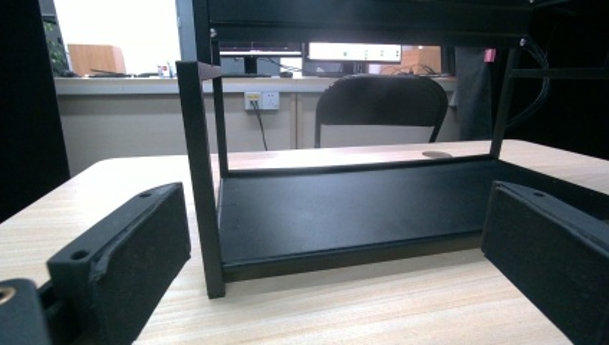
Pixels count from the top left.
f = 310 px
The range from the camera to the point at (x=231, y=144) is 1.6 metres.
Between the point at (x=144, y=131) and the point at (x=55, y=51), the nearer to the camera turns out to be the point at (x=144, y=131).
The range from the camera to the point at (x=358, y=62) is 1.9 metres.
The point at (x=385, y=275) sits 0.3 metres from the camera.
Seen from the camera, the point at (x=428, y=174) lies at a depth of 0.5 metres.
